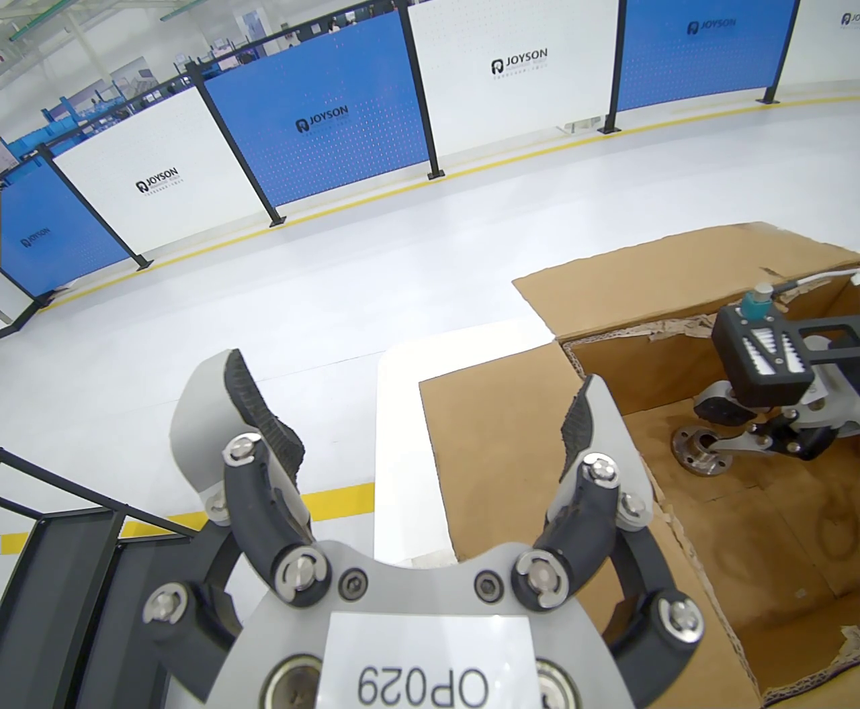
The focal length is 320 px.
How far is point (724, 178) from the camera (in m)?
1.781
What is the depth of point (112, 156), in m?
2.328
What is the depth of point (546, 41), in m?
2.054
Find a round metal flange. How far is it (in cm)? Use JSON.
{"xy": [691, 442], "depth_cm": 32.2}
